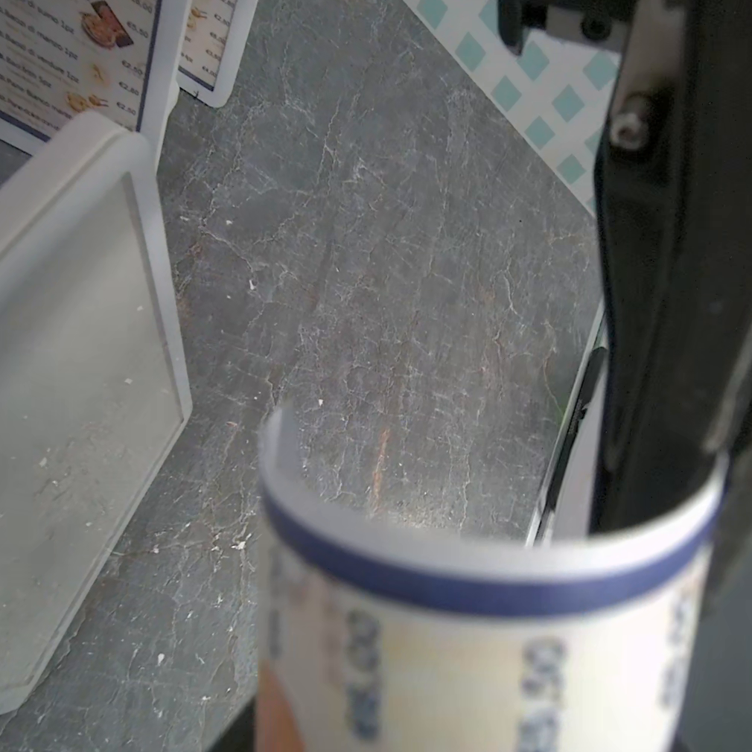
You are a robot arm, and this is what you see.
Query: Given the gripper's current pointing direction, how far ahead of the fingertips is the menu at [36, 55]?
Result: 264 millimetres
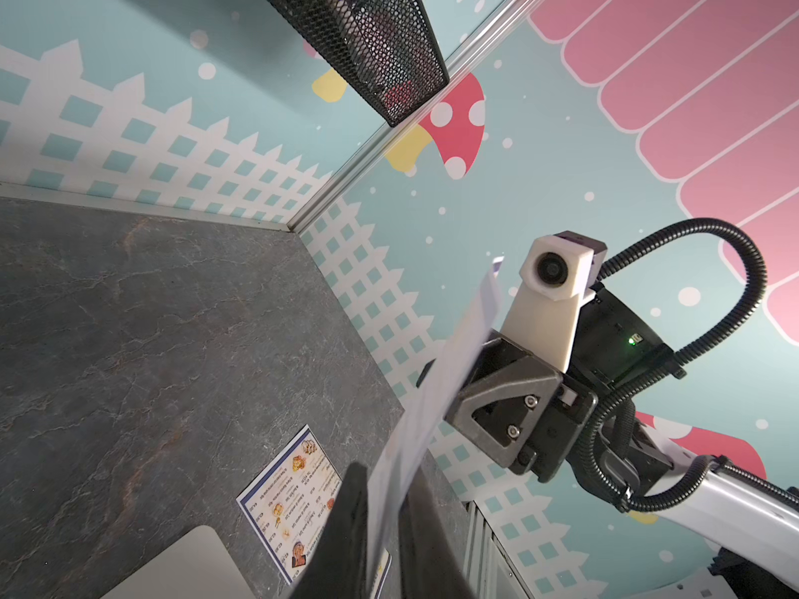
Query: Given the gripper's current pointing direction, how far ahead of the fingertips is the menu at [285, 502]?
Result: 184 millimetres
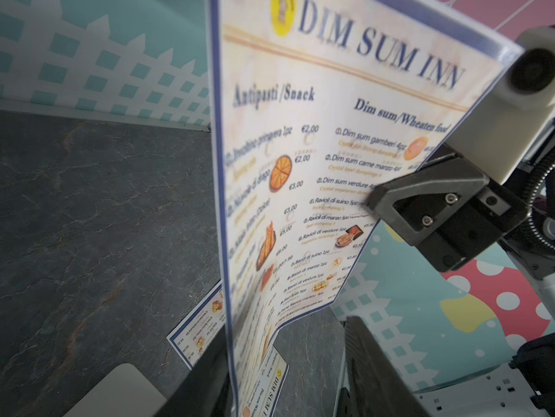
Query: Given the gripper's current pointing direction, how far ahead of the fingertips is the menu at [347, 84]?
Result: 33 millimetres
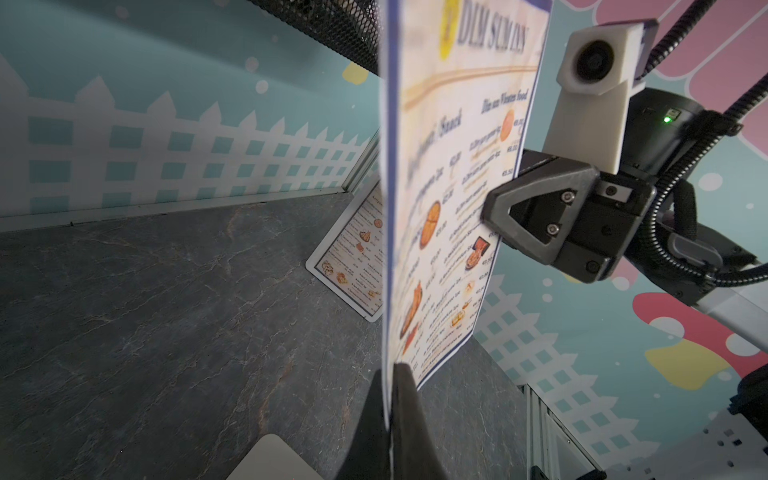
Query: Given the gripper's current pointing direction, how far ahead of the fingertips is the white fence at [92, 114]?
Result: 251 millimetres
